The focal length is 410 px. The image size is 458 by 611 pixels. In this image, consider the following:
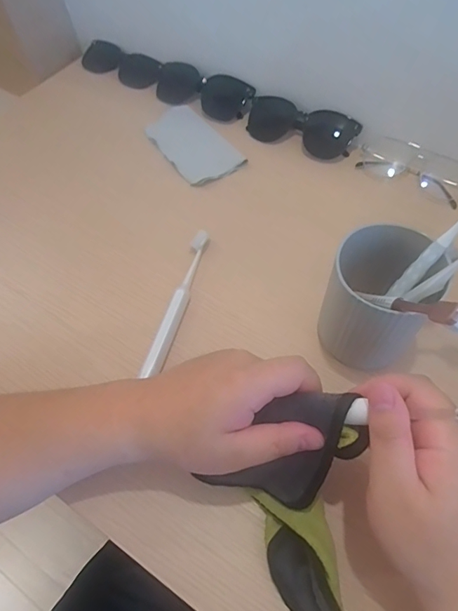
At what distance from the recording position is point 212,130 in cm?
52.5

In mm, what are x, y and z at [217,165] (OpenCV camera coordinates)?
(-13, -168, 490)

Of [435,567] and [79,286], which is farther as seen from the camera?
[79,286]

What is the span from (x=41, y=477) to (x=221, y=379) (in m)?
0.139

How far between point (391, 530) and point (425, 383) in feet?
0.270

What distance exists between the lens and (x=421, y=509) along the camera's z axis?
0.203 metres

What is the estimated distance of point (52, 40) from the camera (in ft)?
2.075

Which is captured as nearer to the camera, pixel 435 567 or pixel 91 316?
pixel 435 567

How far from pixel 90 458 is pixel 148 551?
0.095 metres

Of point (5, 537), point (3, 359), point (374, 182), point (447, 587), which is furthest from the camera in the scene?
point (5, 537)

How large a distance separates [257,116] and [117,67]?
0.232m

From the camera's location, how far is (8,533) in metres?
0.951

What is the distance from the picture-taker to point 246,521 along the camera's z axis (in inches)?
11.87

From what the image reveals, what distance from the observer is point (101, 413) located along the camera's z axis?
269mm

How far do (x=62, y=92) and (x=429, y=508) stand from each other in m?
0.628

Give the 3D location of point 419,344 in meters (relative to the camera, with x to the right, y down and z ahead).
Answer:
(0.173, 0.036, 0.366)

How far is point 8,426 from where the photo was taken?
0.904ft

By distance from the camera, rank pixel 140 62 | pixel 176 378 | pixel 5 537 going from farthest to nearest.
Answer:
1. pixel 5 537
2. pixel 140 62
3. pixel 176 378

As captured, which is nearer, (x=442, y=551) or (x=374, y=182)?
(x=442, y=551)

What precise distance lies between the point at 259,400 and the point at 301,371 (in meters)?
0.033

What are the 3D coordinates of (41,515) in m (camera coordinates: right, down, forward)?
(-0.435, 0.488, 0.959)

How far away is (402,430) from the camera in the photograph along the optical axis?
0.710 ft

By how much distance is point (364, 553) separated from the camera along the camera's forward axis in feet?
0.931
